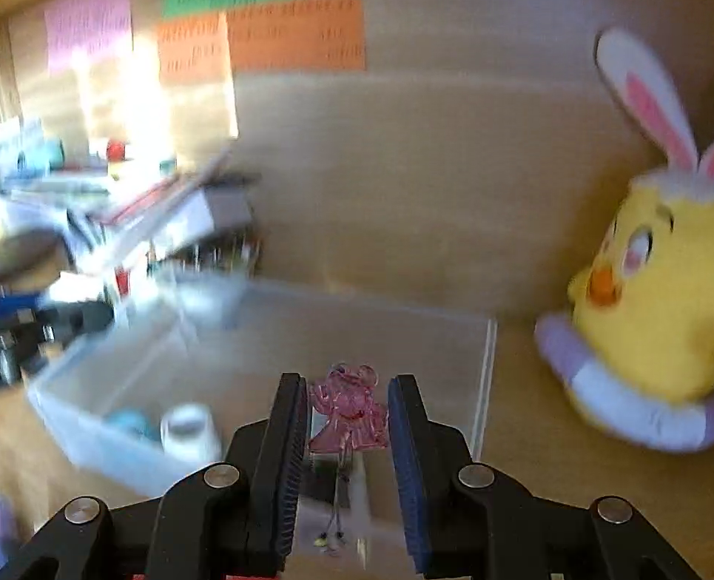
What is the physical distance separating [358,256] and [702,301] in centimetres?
29.9

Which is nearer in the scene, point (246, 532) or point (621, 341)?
point (246, 532)

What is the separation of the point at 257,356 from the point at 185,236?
0.402ft

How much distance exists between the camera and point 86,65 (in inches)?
15.64

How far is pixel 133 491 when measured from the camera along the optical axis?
25.6 cm

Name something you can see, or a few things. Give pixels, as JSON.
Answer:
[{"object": "pink charm", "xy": [348, 407]}]

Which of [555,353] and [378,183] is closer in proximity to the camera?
[555,353]

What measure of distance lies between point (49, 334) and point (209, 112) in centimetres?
29.9

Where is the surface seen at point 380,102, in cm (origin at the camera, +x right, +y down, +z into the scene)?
(2.0, -15.1, 34.7)

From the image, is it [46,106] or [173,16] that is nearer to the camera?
[173,16]

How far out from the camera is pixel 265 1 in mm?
322

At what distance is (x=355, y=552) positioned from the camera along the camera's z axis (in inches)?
7.62

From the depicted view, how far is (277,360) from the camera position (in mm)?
362

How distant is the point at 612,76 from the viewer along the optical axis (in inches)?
10.49

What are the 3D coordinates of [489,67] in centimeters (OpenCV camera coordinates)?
(10.1, -16.7, 30.6)

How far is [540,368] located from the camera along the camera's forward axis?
34.9 centimetres

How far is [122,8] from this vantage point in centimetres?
35.2

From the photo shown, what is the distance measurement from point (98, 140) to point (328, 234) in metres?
0.296
